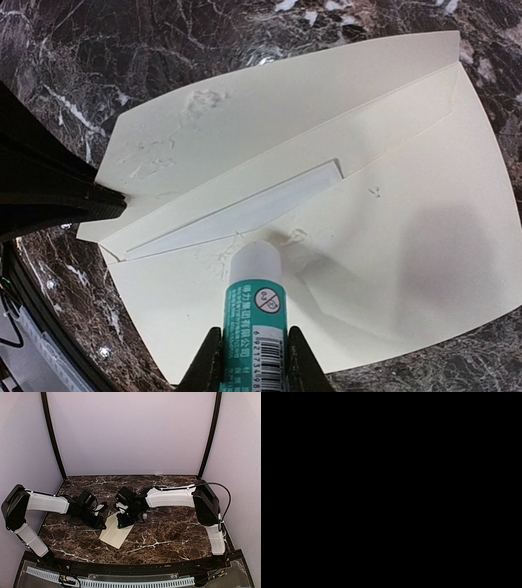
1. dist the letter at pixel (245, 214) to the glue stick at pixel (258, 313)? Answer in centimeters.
It comes to 4.8 cm.
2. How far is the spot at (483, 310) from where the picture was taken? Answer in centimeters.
I'd estimate 8.9 cm.
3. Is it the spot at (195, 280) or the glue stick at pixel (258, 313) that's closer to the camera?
The nearer one is the glue stick at pixel (258, 313).
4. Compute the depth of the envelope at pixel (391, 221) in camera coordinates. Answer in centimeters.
The camera is 10.1 cm from the envelope at pixel (391, 221).
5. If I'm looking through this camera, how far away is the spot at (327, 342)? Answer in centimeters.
11.7 cm.
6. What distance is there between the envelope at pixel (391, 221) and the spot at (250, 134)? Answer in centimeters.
About 6.5 cm apart.
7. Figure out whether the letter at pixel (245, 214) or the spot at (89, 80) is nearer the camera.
The letter at pixel (245, 214) is nearer the lens.
